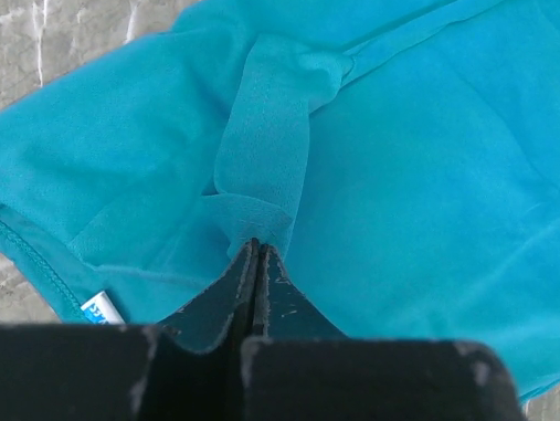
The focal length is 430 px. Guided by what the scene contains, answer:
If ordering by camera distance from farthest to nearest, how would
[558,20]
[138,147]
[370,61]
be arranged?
[558,20] → [370,61] → [138,147]

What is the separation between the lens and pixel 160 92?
0.724 ft

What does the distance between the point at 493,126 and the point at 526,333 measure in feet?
0.48

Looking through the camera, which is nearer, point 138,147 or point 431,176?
point 138,147

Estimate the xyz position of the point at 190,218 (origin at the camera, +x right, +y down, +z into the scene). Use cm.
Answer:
(-4.9, 0.4, 23.6)

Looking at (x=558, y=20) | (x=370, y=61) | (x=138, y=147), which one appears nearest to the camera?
(x=138, y=147)

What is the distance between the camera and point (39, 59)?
0.22 metres

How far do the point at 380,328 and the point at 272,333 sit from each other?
0.22m

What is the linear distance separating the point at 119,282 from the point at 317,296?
117mm

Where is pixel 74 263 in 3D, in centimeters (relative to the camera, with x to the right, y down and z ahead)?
(-11.3, 2.9, 23.6)

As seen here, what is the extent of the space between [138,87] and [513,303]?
0.907 feet

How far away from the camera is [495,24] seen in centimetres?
27.2

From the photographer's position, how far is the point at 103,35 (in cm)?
22.9

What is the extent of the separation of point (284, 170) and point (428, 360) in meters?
0.19

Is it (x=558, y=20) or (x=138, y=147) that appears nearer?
(x=138, y=147)

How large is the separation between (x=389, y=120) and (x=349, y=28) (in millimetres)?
60

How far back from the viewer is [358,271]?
10.72 inches

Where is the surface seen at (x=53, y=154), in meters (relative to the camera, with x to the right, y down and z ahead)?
(-0.112, -0.028, 0.212)

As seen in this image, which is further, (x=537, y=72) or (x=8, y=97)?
(x=537, y=72)

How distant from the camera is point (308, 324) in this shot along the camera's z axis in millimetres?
82

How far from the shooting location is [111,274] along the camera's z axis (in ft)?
0.79

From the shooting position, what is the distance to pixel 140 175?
22.5cm

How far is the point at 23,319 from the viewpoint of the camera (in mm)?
240
